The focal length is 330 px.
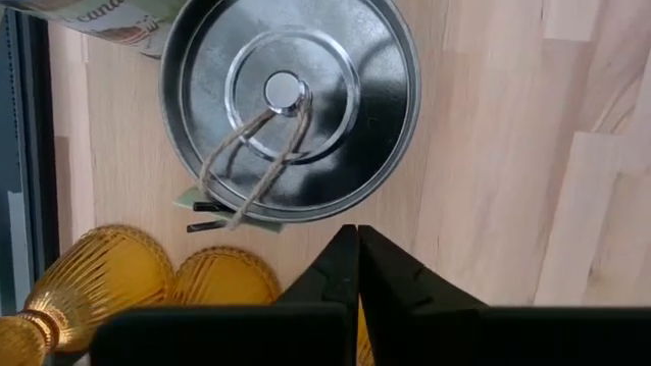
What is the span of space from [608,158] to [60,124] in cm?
55.5

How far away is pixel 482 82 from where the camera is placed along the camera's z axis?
0.308 m

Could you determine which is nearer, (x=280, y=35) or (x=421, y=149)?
(x=280, y=35)

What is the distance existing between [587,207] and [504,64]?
0.534 feet

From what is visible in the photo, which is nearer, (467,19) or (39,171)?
(467,19)

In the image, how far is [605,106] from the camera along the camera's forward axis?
0.302 m

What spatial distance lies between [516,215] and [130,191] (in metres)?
0.404

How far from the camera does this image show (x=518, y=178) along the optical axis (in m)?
0.320

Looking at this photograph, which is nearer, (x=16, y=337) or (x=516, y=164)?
(x=16, y=337)

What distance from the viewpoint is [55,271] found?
0.570 feet

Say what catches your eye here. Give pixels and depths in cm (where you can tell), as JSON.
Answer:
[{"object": "lidded silver can", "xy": [290, 101]}, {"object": "amber holders", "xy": [219, 284], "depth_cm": 19.9}]

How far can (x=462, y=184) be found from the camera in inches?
12.81

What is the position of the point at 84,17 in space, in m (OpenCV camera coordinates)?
(-0.099, -0.068, 0.135)

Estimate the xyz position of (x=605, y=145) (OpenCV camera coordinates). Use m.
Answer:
(0.265, -0.036, 0.308)

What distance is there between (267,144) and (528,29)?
307mm

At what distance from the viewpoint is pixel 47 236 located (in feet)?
1.186

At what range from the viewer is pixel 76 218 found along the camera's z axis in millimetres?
367

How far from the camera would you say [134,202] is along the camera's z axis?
358 mm
